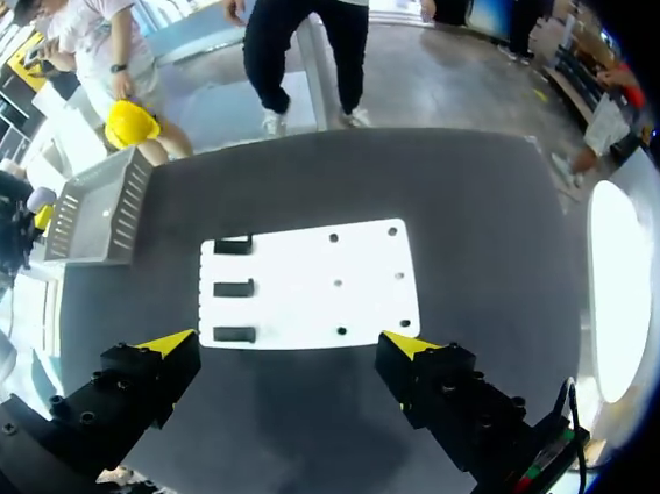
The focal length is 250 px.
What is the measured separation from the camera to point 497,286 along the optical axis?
0.292 metres

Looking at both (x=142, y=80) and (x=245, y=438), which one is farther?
(x=142, y=80)

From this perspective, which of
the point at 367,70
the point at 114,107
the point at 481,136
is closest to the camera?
the point at 481,136

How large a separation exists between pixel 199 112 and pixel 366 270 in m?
1.758

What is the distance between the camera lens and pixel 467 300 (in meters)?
0.292

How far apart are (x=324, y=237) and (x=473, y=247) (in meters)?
0.216

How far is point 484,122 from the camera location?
3.969ft

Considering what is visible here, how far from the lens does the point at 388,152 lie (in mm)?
370

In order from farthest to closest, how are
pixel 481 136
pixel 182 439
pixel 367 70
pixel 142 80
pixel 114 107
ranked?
pixel 367 70 > pixel 142 80 > pixel 114 107 > pixel 481 136 > pixel 182 439

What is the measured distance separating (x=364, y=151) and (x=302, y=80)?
4.662 feet

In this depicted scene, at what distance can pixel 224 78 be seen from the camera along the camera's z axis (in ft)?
5.021

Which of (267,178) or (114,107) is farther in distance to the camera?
(114,107)

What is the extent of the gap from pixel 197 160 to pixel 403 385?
0.476 m

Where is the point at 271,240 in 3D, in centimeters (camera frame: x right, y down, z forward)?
(-8.0, -1.0, 33.4)

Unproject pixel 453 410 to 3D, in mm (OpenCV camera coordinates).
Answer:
(36, 44, 50)

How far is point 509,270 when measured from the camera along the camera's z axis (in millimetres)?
296

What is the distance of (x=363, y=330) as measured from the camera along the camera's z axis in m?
0.289

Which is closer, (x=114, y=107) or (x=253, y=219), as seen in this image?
(x=253, y=219)

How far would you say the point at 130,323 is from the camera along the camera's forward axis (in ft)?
1.013

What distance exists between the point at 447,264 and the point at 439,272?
0.017 metres

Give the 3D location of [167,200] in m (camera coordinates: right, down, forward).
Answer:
(-0.297, -0.088, 0.377)

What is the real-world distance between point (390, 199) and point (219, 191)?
0.272 meters

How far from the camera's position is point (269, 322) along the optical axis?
301 millimetres
